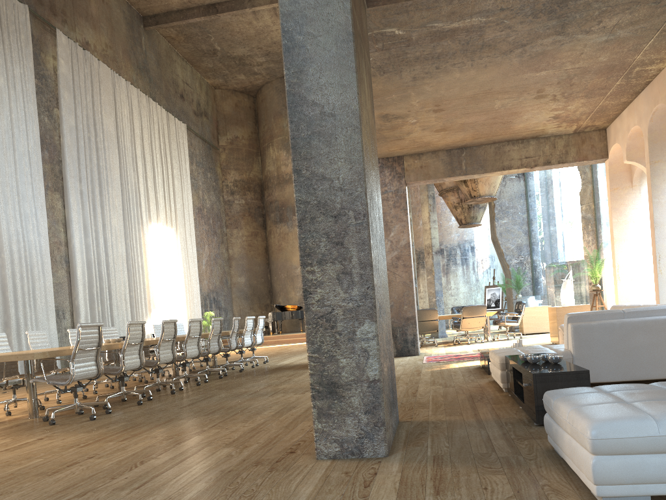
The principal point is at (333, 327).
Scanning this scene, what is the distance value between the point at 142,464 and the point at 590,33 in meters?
6.57

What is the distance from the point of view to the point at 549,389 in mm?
3915

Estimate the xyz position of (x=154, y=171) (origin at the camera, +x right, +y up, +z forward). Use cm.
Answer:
(-593, 517, 1898)

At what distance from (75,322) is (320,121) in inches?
501

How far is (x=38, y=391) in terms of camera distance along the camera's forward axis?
9967 millimetres

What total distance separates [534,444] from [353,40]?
8.71 ft

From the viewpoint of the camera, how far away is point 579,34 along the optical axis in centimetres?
651

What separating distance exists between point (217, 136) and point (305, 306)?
24249 millimetres

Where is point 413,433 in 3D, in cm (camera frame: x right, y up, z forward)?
(57, -75, 404)

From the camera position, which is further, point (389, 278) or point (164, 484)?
point (389, 278)

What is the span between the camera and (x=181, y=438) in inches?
180

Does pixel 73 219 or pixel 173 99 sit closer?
pixel 73 219

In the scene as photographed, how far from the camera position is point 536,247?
80.2 ft

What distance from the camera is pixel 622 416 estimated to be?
7.78 ft

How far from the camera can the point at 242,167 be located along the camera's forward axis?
26257 mm

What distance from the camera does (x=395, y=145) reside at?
33.7 ft

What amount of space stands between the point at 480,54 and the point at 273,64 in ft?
62.8

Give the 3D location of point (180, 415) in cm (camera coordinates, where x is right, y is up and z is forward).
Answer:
(-155, -90, 580)

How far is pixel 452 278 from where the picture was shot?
23990mm

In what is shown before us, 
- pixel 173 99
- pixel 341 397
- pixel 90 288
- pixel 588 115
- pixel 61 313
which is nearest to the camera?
pixel 341 397

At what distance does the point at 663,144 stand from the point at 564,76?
2.02 metres

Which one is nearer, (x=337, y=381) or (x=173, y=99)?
(x=337, y=381)

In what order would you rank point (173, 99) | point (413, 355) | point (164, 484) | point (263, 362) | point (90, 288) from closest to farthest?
point (164, 484)
point (413, 355)
point (263, 362)
point (90, 288)
point (173, 99)
